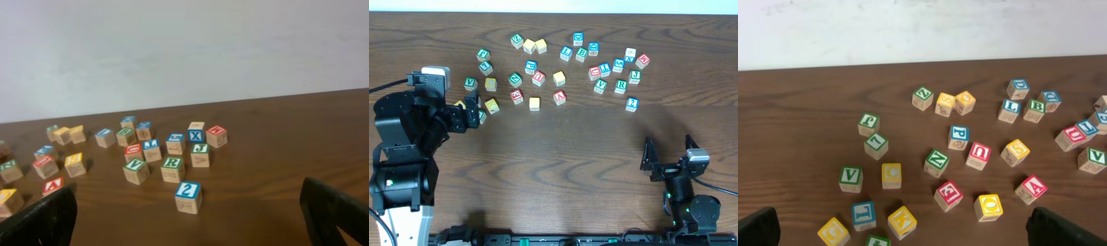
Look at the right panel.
Q: is the blue cube seen at 864,215 thinner than 7 cm across
Options: Yes | No
A: Yes
Q: Find the distance between the blue cube seen at 864,215 and the camera.
Options: 36 cm | 148 cm | 72 cm | 300 cm
A: 36 cm
